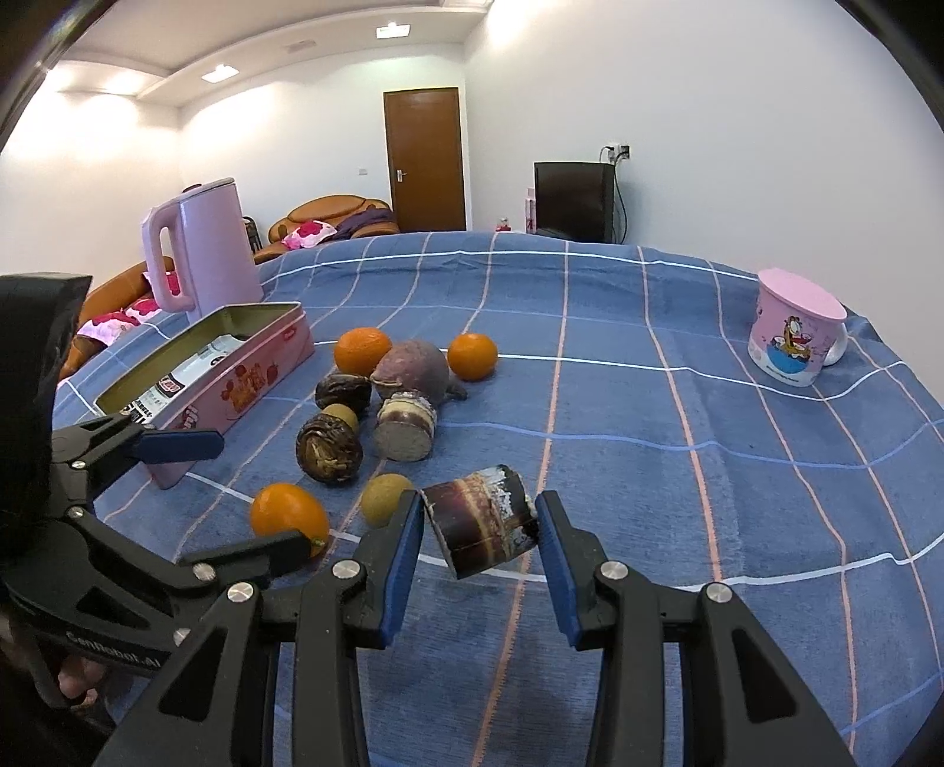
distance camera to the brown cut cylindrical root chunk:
4.1 inches.
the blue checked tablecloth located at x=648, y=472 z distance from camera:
7.0 inches.
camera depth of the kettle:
14.6 inches.
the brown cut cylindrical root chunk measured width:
1.2 inches.
